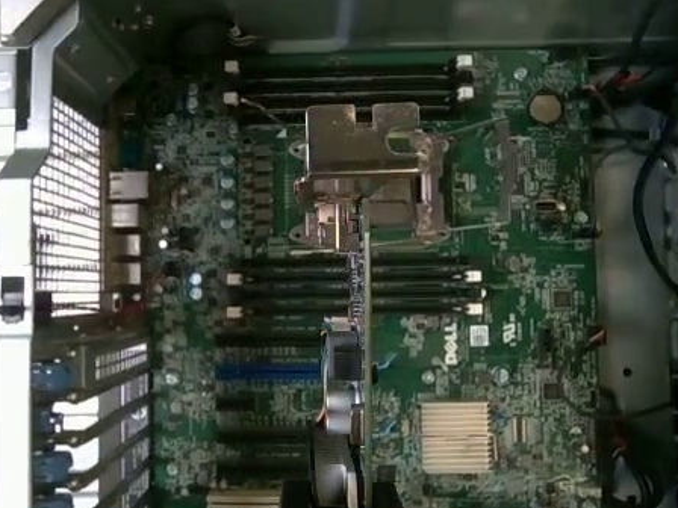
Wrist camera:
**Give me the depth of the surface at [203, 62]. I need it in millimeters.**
Roughly 389 mm from the viewpoint.

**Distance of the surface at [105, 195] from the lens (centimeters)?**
34.9 cm.

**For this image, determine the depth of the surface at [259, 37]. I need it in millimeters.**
About 378 mm from the camera.

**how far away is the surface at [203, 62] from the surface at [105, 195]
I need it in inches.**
Around 4.4 in.

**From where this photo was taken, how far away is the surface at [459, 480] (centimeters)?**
I'd estimate 38.0 cm.

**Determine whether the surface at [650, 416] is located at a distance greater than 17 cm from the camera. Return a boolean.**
True

